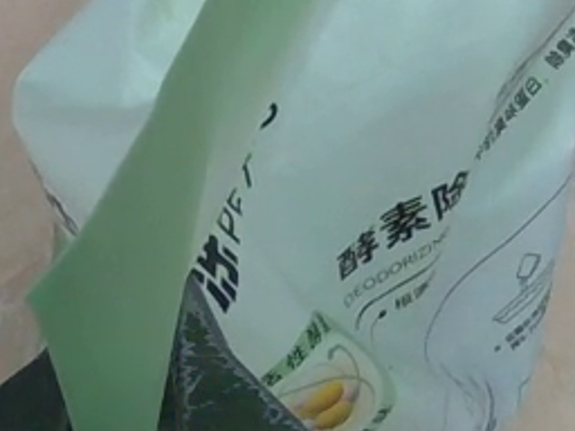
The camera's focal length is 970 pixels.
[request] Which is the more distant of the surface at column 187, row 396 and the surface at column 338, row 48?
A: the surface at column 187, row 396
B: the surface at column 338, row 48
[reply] B
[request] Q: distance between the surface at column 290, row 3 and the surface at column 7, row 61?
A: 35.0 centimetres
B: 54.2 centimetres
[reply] A
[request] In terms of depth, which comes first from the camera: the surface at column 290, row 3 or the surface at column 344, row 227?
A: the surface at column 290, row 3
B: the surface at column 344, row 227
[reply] A
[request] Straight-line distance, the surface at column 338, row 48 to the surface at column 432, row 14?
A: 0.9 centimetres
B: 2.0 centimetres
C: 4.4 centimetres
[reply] B
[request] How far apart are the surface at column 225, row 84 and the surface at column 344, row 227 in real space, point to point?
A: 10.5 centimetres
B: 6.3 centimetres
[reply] A
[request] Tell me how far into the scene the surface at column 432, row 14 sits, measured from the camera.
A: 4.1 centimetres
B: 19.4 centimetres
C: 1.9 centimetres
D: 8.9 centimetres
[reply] B
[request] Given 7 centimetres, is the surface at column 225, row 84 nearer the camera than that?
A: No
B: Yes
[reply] A
